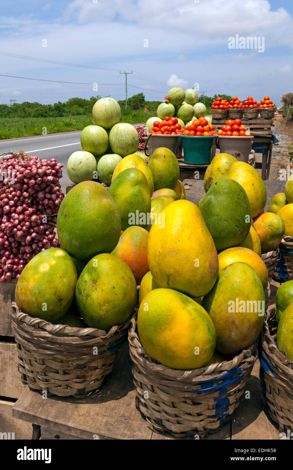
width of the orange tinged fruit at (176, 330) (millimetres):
140
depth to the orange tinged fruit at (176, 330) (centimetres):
86.3
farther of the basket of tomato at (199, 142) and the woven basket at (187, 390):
basket of tomato
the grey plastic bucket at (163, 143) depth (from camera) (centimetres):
307.2
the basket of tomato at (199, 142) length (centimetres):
30.7
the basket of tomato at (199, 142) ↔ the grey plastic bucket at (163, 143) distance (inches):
15.2
